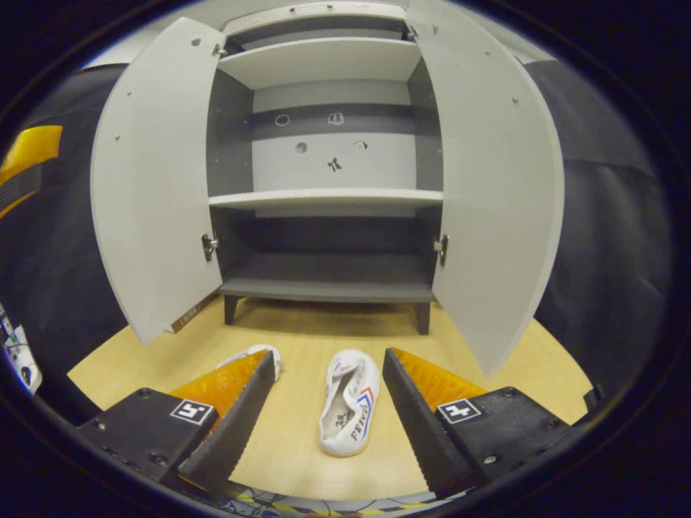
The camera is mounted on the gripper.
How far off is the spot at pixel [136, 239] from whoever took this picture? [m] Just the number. 0.217
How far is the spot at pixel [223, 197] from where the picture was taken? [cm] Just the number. 39.7
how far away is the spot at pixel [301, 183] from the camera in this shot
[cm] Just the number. 64.0
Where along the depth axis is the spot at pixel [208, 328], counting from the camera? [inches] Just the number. 18.2
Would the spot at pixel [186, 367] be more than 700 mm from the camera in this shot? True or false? False
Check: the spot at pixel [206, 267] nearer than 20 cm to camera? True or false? False
